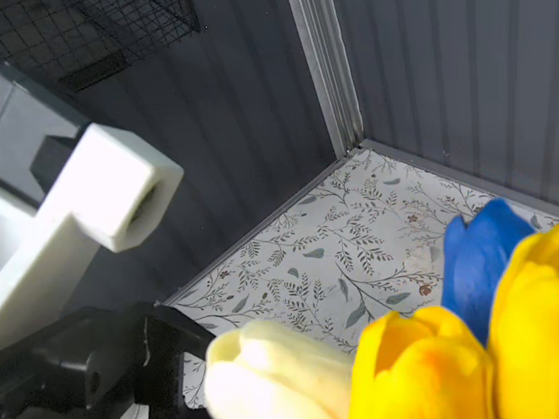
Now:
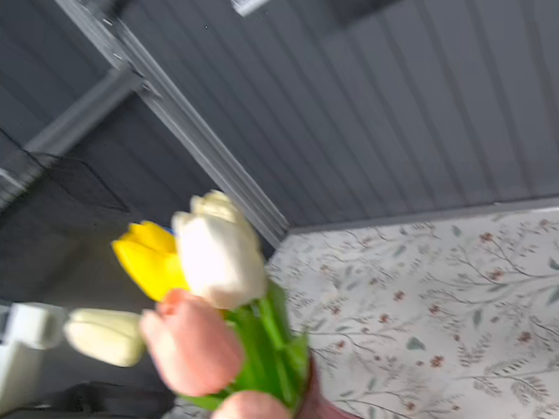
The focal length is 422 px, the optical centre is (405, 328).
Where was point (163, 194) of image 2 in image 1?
[233, 25]
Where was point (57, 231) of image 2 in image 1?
[78, 10]
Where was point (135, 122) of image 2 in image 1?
out of view
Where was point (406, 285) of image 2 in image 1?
hidden
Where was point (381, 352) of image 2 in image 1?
hidden
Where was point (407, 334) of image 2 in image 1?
hidden
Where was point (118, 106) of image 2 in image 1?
out of view
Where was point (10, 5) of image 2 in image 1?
out of view
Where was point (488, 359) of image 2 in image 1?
out of view
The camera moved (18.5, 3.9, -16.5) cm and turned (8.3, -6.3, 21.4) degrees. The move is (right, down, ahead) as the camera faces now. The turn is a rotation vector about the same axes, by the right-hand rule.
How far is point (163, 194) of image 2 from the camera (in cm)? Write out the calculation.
Match in image 1: (233, 25)
Lens distortion: small, but non-square pixels can throw off triangulation
Estimated depth ≈ 80.4 cm
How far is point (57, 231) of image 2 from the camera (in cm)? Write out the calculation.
Match in image 1: (78, 10)
Lens distortion: small, but non-square pixels can throw off triangulation
Estimated depth ≈ 63.1 cm
